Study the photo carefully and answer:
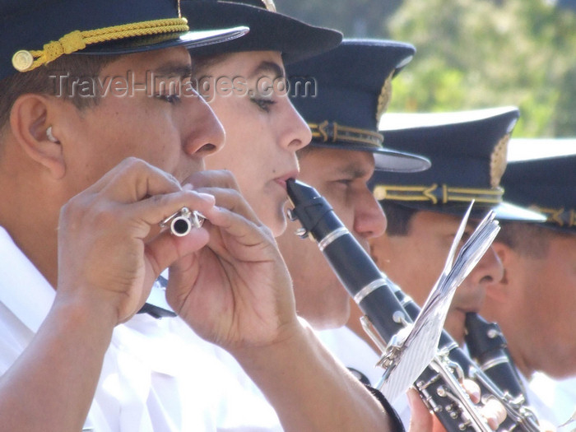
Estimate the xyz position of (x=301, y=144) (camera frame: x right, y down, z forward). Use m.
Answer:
(0.05, -0.25, 7.05)

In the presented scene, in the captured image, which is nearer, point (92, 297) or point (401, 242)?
point (92, 297)

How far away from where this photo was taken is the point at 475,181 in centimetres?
1039

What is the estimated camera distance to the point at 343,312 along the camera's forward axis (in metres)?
8.52

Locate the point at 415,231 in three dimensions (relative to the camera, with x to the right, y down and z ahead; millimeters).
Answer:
(637, 78, 10211)

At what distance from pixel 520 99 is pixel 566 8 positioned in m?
2.37

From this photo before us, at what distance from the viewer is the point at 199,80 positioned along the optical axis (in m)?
7.09

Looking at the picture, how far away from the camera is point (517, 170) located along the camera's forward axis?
12281mm

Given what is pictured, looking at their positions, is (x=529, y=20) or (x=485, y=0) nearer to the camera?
(x=529, y=20)

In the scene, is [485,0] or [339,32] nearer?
[339,32]

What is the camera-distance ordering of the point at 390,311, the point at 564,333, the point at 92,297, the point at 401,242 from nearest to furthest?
the point at 92,297, the point at 390,311, the point at 401,242, the point at 564,333

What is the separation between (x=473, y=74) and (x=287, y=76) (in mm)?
35320

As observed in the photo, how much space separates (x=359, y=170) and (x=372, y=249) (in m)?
1.71

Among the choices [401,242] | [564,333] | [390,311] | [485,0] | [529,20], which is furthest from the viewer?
[485,0]

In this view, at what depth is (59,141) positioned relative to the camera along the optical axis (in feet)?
16.7

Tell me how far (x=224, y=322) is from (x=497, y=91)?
36.2 metres

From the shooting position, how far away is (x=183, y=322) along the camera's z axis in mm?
6996

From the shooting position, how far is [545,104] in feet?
125

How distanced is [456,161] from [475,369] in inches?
122

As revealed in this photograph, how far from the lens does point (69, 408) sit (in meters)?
3.95

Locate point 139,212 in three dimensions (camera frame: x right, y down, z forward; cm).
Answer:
(-31, -1, 424)

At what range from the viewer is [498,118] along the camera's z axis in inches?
413

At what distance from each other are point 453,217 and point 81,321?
247 inches
